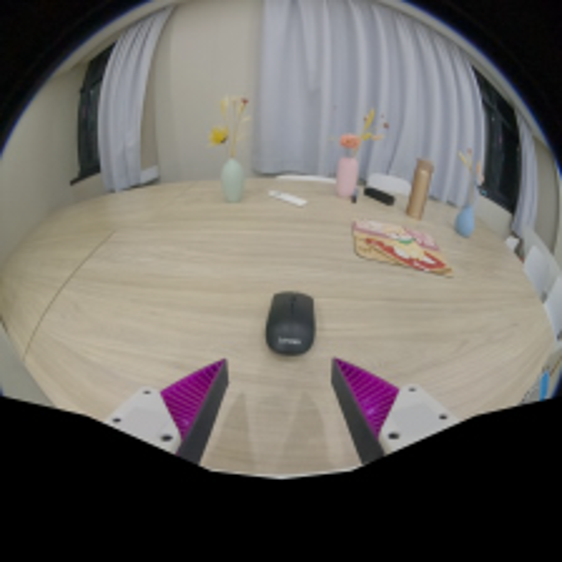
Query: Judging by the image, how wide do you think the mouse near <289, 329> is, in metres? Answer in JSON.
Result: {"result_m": 0.06}
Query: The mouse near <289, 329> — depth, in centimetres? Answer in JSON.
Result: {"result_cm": 24}
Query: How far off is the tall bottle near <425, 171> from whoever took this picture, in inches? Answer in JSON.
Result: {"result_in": 21}
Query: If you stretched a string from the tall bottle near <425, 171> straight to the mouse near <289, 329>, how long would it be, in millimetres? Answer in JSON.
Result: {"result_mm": 669}
